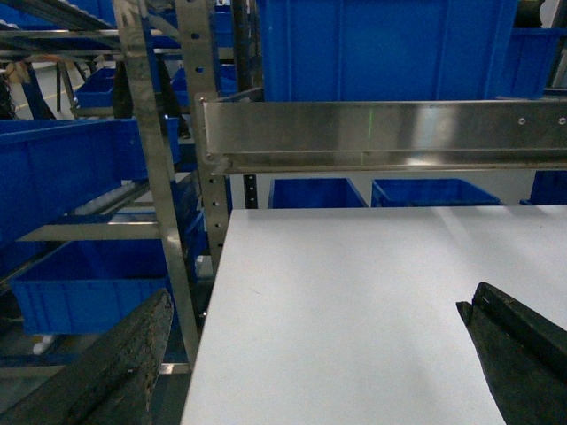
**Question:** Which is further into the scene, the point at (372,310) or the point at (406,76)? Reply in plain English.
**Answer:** The point at (406,76), by depth.

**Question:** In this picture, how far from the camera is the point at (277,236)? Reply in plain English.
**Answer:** 0.530 m from the camera.

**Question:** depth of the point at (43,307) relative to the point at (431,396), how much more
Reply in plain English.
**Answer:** Roughly 0.638 m.

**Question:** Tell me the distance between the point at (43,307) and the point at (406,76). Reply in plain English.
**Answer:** 1.023 m or so.

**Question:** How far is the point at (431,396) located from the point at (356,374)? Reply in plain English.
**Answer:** Estimated: 0.065 m.

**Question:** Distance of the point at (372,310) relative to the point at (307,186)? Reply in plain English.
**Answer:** About 1.142 m apart.

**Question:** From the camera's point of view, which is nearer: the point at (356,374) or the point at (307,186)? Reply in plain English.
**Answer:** The point at (356,374), it seems.

